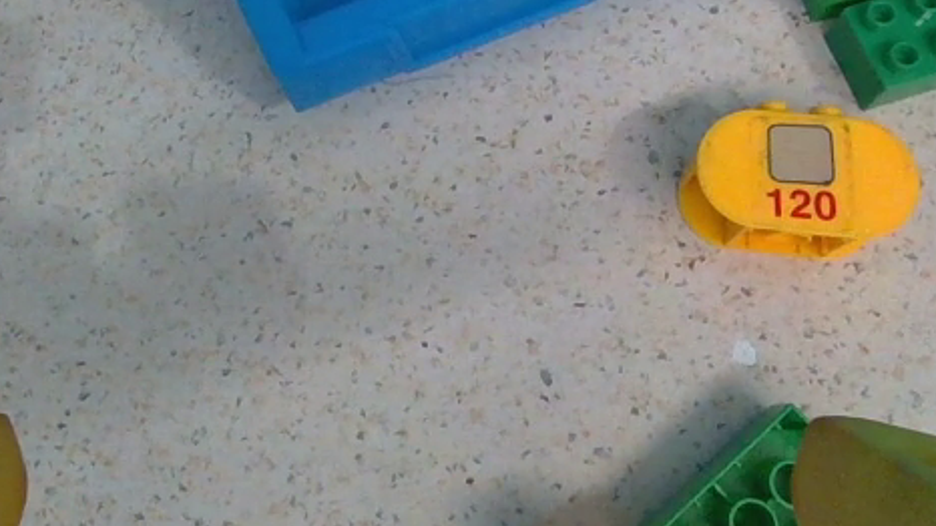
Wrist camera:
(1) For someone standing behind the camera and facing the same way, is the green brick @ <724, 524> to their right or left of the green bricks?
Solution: left
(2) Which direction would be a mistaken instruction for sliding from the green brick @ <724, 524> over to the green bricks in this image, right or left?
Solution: left
